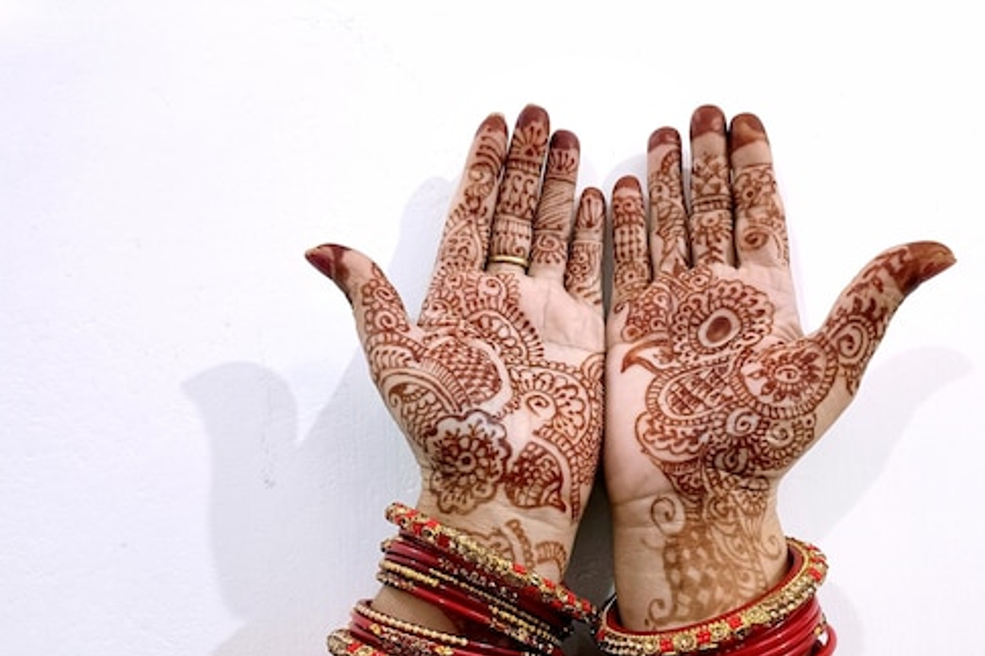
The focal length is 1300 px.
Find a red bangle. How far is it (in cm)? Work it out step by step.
Pixel: (717, 626)
Edges: (607, 654), (825, 577)
Size in pixels = √((825 - 607)² + (654 - 577)²) = 231 px
Actual size ≈ 6.9 cm
Depth = focal length · actual size / size in pixels = 1300 · 6.9 / 231 = 38.8 cm
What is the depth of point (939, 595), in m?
0.445
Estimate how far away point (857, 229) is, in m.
0.466
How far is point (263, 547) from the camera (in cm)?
45.1
